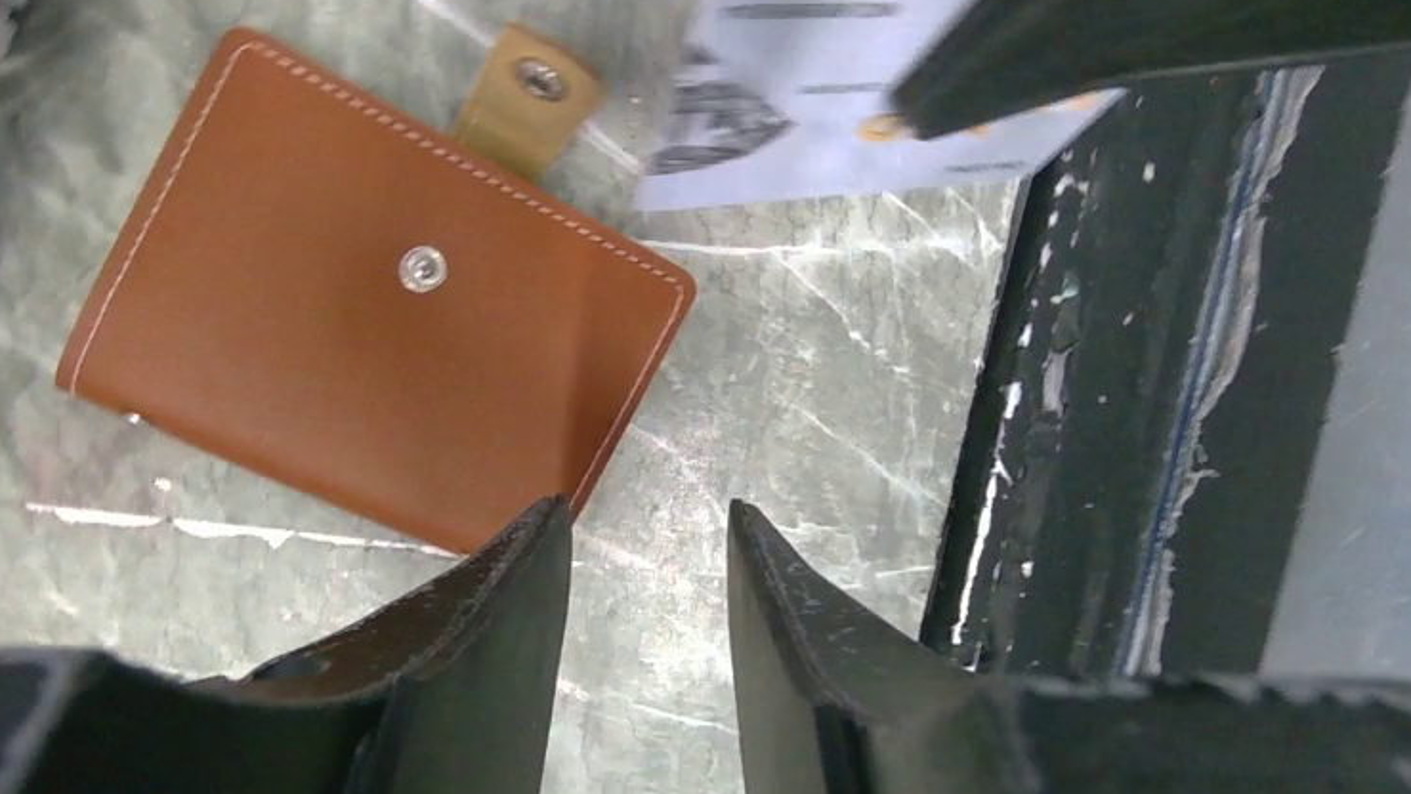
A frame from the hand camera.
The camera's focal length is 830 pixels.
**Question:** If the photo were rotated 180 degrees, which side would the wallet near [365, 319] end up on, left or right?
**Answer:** right

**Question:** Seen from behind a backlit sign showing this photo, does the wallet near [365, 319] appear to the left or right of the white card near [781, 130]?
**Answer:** right

